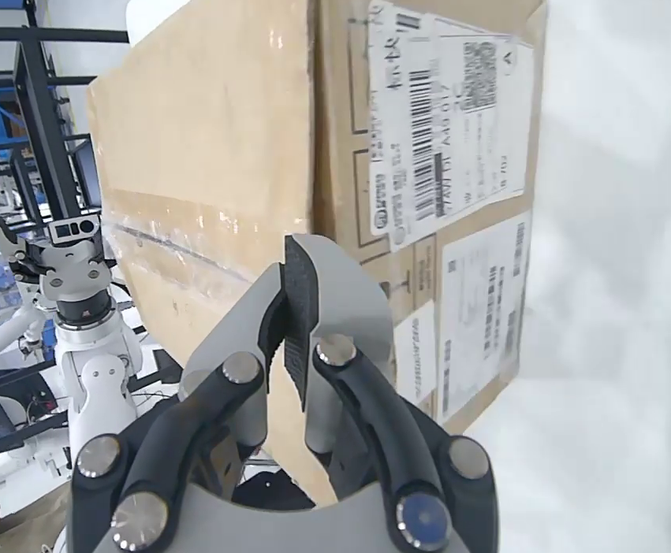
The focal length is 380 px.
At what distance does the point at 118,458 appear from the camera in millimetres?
66

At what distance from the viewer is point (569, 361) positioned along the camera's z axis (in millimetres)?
253

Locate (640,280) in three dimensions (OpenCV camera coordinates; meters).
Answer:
(0.161, 0.003, 0.209)

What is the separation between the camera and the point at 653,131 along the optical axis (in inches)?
7.11

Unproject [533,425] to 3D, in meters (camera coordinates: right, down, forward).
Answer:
(0.139, 0.107, 0.288)

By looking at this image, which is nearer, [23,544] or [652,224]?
[652,224]

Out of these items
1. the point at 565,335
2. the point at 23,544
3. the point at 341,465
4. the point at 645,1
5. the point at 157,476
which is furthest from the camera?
the point at 23,544

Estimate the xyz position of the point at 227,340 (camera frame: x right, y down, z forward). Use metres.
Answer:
(-0.026, 0.016, 0.091)

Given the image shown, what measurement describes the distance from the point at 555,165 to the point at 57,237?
1.765ft

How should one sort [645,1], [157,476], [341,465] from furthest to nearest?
[645,1], [341,465], [157,476]

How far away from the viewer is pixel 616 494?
0.849 feet

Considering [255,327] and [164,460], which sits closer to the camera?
[164,460]

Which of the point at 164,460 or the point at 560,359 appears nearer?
the point at 164,460

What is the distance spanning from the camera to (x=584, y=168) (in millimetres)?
208

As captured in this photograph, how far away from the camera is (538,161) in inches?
8.87

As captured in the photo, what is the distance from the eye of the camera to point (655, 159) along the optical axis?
184 millimetres

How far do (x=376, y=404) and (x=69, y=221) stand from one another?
0.537 meters

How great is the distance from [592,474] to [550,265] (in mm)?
144

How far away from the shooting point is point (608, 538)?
27.3 cm

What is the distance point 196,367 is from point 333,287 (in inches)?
1.42

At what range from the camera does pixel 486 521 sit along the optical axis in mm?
66

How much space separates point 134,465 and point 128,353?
506 mm

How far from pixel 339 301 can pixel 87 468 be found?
58 mm
